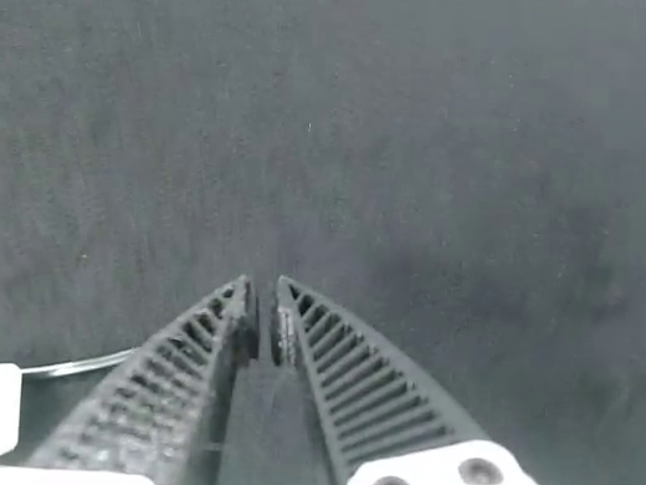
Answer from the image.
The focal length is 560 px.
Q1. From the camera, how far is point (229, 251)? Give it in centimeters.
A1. It's 22.8 cm away.

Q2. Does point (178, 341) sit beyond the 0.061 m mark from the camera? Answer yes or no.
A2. yes

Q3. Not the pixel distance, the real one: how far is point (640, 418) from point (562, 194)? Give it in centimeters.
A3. Approximately 9.2 cm.

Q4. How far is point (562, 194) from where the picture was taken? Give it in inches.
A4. It's about 9.7 in away.

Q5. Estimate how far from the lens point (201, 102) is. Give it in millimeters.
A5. Maybe 256 mm.

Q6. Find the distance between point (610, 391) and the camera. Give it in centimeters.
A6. That's 21.5 cm.

